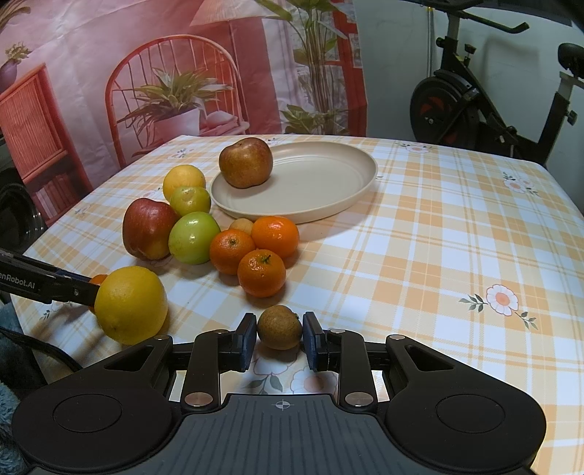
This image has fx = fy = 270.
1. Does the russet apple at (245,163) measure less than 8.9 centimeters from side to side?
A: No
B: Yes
B
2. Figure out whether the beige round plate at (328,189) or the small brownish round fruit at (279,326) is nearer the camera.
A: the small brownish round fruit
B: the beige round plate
A
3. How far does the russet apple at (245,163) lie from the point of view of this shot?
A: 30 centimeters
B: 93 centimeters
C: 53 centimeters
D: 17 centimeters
A
